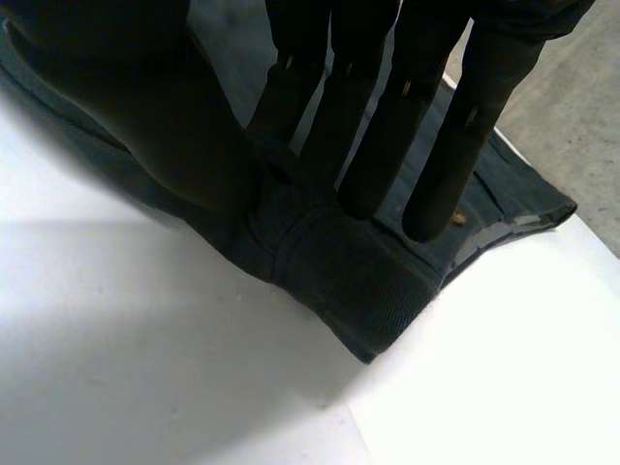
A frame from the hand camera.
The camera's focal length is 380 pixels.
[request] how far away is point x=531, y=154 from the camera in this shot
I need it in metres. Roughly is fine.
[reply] 0.58 m.
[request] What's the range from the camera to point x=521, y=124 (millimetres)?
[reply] 586 mm.
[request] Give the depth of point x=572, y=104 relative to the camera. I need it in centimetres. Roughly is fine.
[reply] 54 cm.
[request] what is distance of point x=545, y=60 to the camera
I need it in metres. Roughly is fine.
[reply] 0.56 m.
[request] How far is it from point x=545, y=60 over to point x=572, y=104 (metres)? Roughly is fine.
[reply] 0.08 m.
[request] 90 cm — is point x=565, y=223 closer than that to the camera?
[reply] Yes.
